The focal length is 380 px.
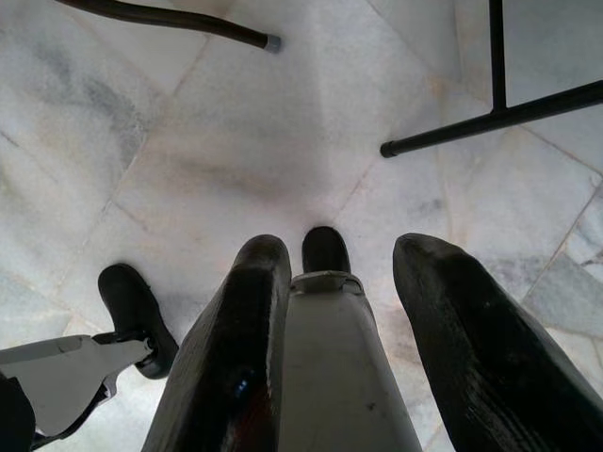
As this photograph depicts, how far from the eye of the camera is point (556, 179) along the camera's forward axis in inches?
23.76

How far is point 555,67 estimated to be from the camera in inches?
23.41

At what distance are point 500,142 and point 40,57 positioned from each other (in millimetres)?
767

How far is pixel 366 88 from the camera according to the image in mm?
601

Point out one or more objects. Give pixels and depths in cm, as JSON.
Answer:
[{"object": "marble floor", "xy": [235, 140], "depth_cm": 60.9}]

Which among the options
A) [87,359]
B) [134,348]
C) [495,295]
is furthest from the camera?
[134,348]

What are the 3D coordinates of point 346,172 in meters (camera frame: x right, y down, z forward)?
(0.069, -0.077, 0.606)

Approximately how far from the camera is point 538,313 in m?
0.61

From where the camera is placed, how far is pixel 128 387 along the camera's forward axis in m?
0.63

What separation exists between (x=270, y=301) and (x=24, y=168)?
0.73 metres

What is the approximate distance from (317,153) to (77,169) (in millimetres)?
398

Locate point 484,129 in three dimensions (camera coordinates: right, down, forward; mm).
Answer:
(215, -108, 444)

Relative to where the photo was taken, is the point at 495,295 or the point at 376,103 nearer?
the point at 495,295

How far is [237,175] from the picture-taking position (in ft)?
2.00

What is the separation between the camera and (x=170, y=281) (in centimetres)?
61.9

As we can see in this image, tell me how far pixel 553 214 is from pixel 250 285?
681mm

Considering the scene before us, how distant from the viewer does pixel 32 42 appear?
0.62m

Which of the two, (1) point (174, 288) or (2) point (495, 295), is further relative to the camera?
(1) point (174, 288)
